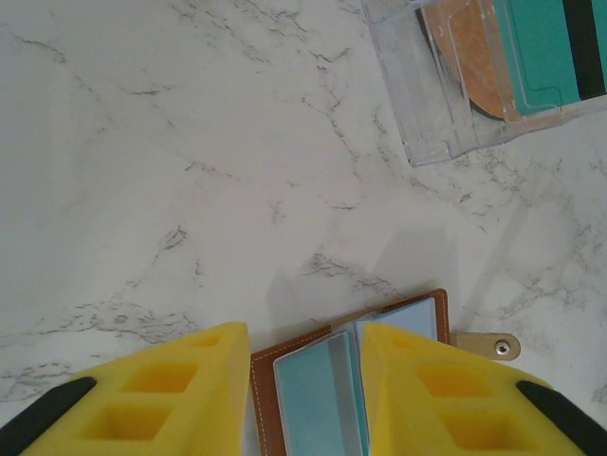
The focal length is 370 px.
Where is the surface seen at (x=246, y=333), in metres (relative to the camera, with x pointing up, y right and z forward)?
(-0.026, -0.014, 0.089)

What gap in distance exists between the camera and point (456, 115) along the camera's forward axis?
0.29 m

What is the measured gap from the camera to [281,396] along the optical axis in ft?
0.67

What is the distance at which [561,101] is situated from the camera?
9.17 inches

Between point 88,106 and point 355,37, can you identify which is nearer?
point 88,106

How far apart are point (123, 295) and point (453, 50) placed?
281mm

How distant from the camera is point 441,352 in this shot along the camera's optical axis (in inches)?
2.92

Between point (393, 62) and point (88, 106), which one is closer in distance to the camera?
point (88, 106)

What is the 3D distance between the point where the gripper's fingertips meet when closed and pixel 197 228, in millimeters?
113

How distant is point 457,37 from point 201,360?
0.30m

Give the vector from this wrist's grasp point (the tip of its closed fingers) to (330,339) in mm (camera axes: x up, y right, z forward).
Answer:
(-37, 16, 124)

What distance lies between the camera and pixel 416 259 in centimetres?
27.0

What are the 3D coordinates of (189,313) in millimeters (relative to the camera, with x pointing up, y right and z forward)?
(-44, -57, 188)

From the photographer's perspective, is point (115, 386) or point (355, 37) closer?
point (115, 386)

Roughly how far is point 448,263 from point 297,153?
15.3 cm

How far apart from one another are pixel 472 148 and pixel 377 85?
10.5cm

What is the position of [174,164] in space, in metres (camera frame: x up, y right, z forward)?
(0.030, -0.063, 0.184)

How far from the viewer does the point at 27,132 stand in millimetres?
153

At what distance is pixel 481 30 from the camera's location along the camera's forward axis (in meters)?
0.29

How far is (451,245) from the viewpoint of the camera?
0.29m

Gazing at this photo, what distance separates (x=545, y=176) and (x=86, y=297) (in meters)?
0.39

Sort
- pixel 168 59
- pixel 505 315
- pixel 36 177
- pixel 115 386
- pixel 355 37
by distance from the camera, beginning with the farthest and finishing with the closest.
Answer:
pixel 505 315
pixel 355 37
pixel 168 59
pixel 36 177
pixel 115 386

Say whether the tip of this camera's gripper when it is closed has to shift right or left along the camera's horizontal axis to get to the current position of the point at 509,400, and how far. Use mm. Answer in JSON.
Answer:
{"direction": "right", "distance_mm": 32}

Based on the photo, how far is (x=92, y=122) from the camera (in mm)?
165

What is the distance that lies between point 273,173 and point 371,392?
0.15 metres

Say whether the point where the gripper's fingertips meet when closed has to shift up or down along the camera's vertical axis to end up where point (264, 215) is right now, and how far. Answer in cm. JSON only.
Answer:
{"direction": "up", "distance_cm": 3.6}

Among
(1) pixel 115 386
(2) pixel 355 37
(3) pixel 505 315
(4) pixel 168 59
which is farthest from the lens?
(3) pixel 505 315
